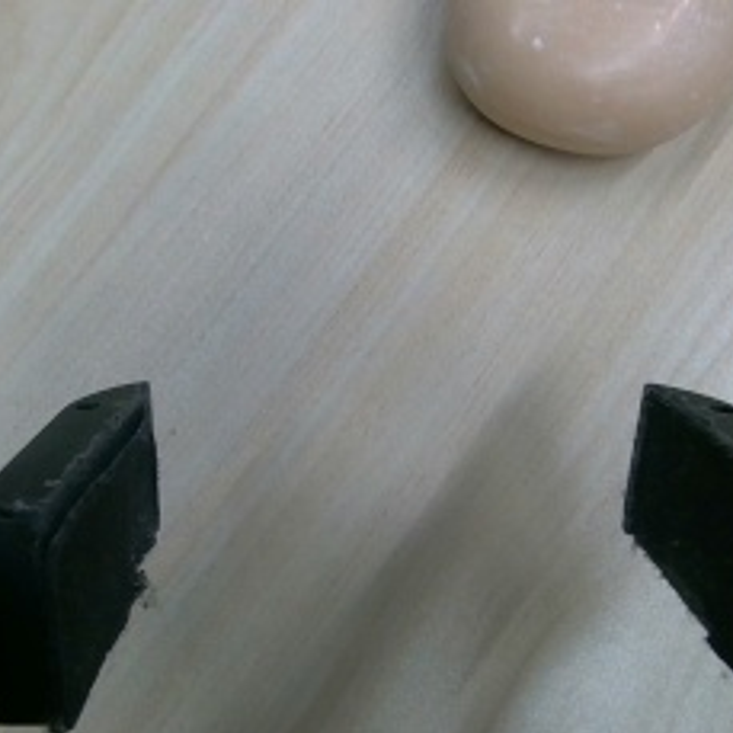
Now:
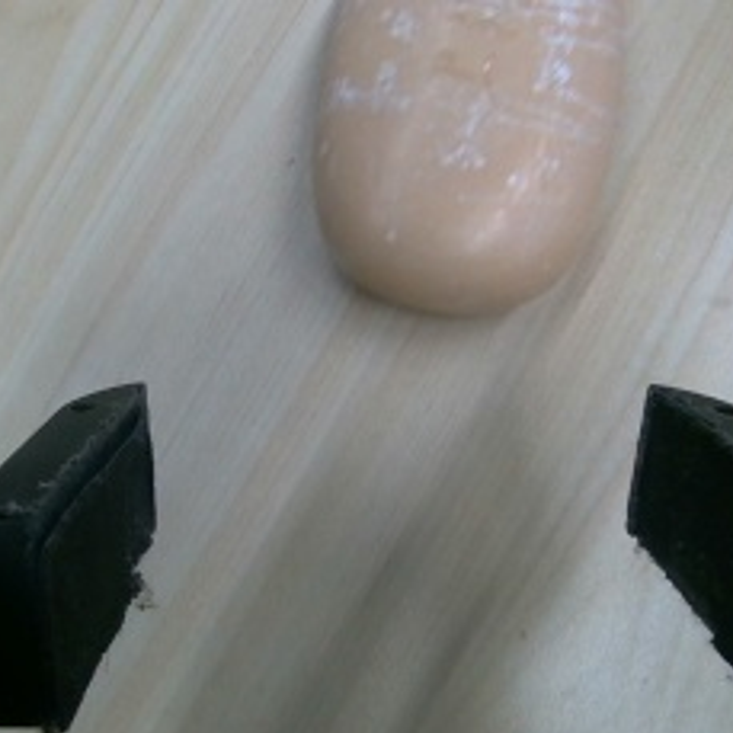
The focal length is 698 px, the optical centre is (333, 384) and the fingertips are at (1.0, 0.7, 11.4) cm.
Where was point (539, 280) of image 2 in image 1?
[685, 110]
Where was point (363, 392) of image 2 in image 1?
[470, 229]
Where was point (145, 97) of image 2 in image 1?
out of view
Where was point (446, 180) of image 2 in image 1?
out of view
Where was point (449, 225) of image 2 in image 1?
[602, 35]
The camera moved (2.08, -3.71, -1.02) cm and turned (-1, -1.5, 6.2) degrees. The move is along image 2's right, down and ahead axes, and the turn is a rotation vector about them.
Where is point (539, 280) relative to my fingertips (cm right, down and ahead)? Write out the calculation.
In image 1: (685, 110)
Lens distortion: small
Without the rotation = (685, 110) rotated by (1, 1.5, -6.2) degrees = (678, 54)
Shift in y = 54 − 280 = -226 px
Pixels from centre = 54 − 384 = -330 px
Depth = (focal length × move down − pixels from centre × move ahead) ÷ shift = (698 × (-3.71) − (-330) × (-1.02)) ÷ (-226) = (-2589.58 − 336.6) ÷ (-226) = -2926.18 ÷ (-226) = 12.9 cm
Right of the camera = (x − centre x) × depth ÷ focal length = (539 − 333) × 12.9 ÷ 698 = 3.8 cm
Down from the camera = (y − centre y) × depth ÷ focal length = (280 − 384) × 12.9 ÷ 698 = -1.9 cm
Offset = (right, down, depth) − fingertips = (3.8, -1.9, 12.9) − (1.0, 0.7, 11.4) = (2.8, -2.6, 1.5) cm
Between the fingers? no
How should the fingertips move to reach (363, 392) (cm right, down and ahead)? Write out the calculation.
In image 1: (470, 229)
Lens distortion: small
Without the rotation = (470, 229) rotated by (1, 1.5, -6.2) degrees = (471, 200)
Shift in y = 200 − 392 = -192 px
Pixels from centre = 200 − 384 = -184 px
Depth = (focal length × move down − pixels from centre × move ahead) ÷ shift = (698 × (-3.71) − (-184) × (-1.02)) ÷ (-192) = (-2589.58 − 187.68) ÷ (-192) = -2777.26 ÷ (-192) = 14.5 cm
Right of the camera = (x − centre x) × depth ÷ focal length = (363 − 333) × 14.5 ÷ 698 = 0.6 cm
Down from the camera = (y − centre y) × depth ÷ focal length = (392 − 384) × 14.5 ÷ 698 = 0.2 cm
Offset = (right, down, depth) − fingertips = (0.6, 0.2, 14.5) − (1.0, 0.7, 11.4) = (-0.4, -0.5, 3.1) cm
Between the fingers? no
